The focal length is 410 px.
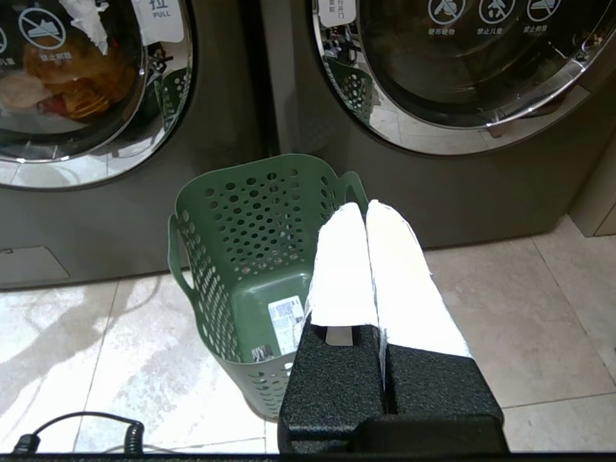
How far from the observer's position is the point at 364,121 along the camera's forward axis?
0.703 meters

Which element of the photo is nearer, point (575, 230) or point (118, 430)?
point (118, 430)

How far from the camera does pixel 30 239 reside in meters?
0.856

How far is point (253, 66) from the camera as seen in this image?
0.692 metres

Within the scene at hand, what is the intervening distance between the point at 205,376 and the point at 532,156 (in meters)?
0.774

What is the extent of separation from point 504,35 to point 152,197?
26.70 inches

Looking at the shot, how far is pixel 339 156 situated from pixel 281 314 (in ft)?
1.183

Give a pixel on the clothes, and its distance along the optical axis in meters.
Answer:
(63, 81), 0.643 meters

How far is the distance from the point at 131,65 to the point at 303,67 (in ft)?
0.845

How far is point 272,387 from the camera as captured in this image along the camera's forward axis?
59.0cm

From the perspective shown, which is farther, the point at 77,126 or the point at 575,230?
the point at 575,230

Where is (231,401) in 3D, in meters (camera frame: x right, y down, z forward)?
(-0.143, 0.319, 0.783)

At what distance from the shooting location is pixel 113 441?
0.750m

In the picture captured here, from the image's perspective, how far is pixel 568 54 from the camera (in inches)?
25.60

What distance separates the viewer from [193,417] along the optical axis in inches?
30.24

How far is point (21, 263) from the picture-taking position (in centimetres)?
90.6

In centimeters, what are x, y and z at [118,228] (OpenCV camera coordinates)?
(-38.7, -0.5, 86.3)

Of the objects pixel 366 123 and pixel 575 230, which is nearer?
pixel 366 123
